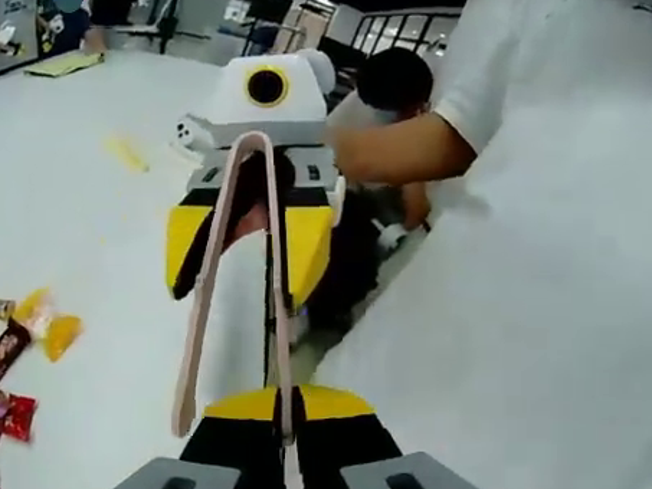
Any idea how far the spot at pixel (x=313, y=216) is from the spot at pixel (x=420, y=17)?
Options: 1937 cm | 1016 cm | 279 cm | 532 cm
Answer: 532 cm
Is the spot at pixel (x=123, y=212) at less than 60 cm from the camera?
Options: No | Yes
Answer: Yes
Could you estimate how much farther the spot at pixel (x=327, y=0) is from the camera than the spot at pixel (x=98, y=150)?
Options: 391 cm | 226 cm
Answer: 391 cm
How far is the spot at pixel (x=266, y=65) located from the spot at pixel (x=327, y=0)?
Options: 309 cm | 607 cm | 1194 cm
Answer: 607 cm
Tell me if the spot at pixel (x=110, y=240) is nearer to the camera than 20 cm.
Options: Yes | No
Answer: No
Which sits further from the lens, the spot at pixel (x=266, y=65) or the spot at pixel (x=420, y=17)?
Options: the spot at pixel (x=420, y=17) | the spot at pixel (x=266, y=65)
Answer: the spot at pixel (x=420, y=17)
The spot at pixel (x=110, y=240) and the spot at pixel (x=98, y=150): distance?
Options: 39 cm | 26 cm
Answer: 26 cm
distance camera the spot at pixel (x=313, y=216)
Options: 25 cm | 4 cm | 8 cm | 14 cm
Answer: 14 cm
